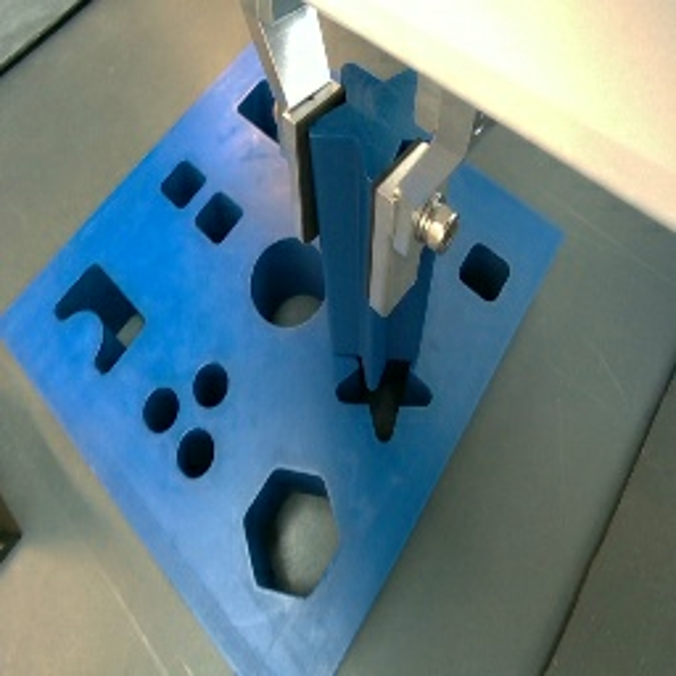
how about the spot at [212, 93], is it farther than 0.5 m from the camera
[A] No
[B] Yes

A

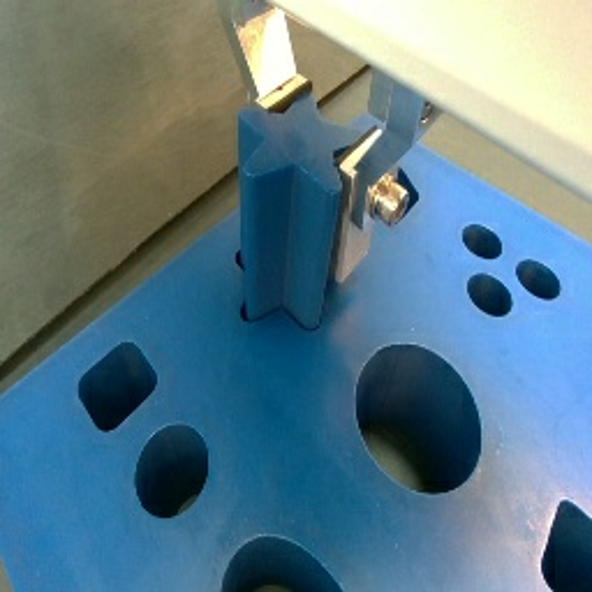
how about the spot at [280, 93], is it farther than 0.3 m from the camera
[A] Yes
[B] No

B

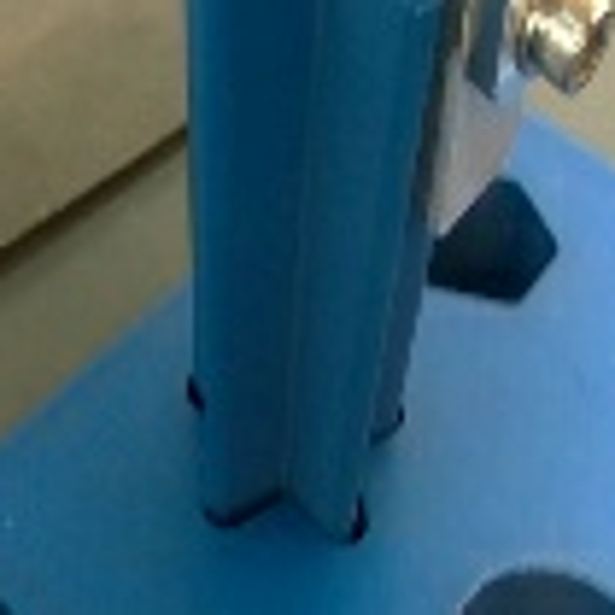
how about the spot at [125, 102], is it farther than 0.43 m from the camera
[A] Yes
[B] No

B

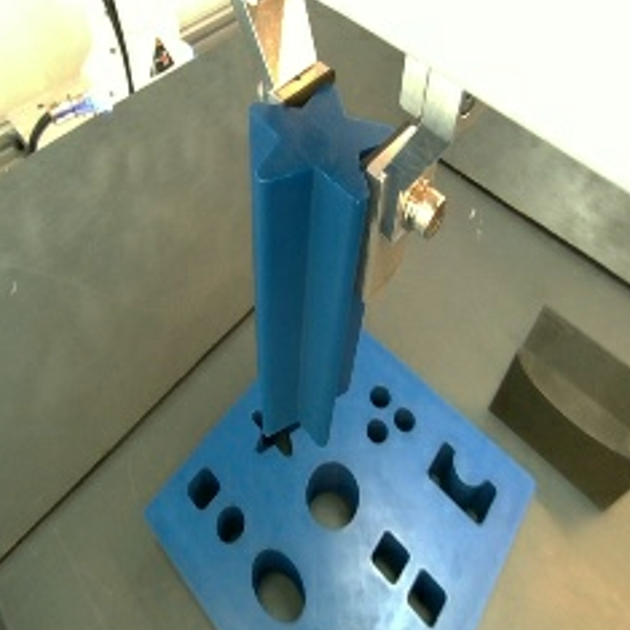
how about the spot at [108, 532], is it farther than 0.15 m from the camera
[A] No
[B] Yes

B

